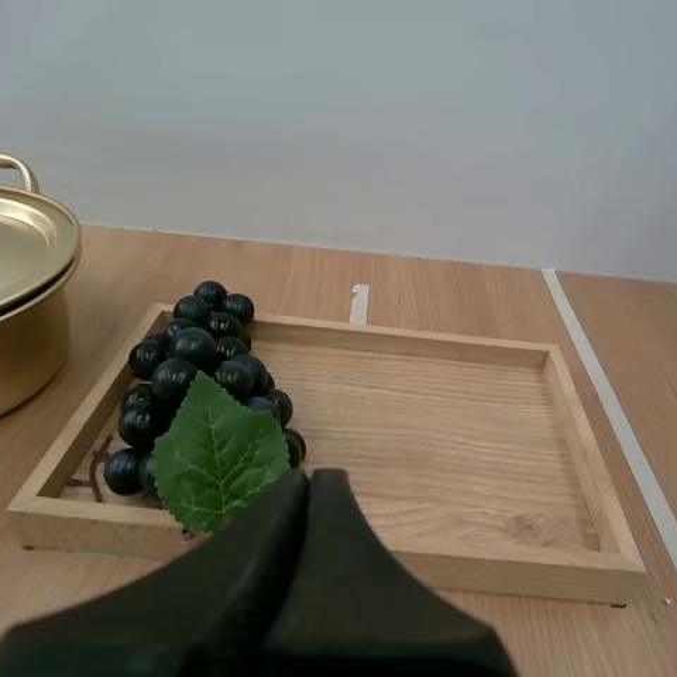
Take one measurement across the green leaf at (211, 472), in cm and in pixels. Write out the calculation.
True span ≈ 5.0 cm
Edges: (182, 522), (250, 410)
Span in the image = √((250 − 182)² + (522 − 410)²) = 131 px
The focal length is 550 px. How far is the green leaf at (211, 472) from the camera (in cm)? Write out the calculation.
Distance from the camera = focal length × true span / span in the image = 550 × 5.0 / 131 = 21.0 cm
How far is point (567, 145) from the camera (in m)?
0.427
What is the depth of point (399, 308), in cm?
41.5
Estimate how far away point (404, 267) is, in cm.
46.9
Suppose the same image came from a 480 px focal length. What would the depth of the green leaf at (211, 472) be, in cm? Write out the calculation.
Distance from the camera = focal length × true span / span in the image = 480 × 5.0 / 131 = 18.3 cm
